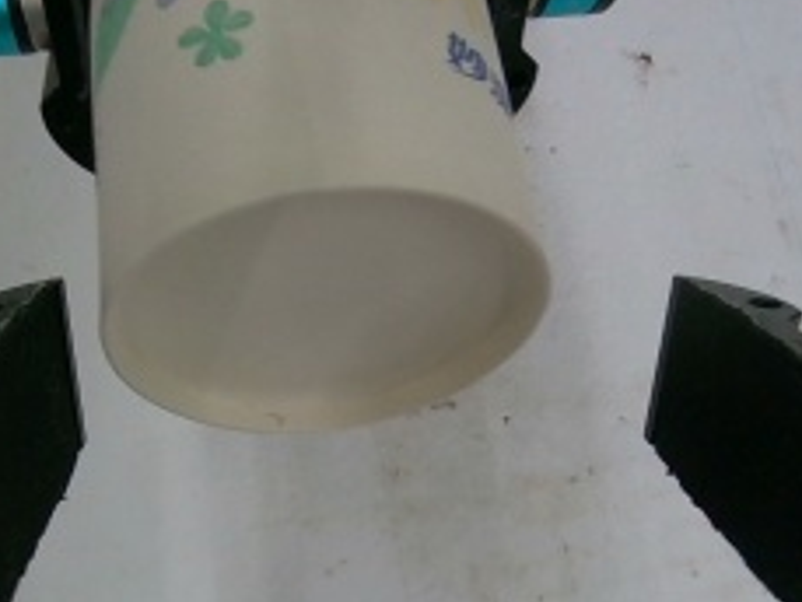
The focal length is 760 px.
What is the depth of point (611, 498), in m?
0.232
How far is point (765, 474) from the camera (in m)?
0.085
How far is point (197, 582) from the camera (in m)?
0.214
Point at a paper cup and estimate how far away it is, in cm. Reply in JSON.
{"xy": [327, 267], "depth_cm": 8.9}
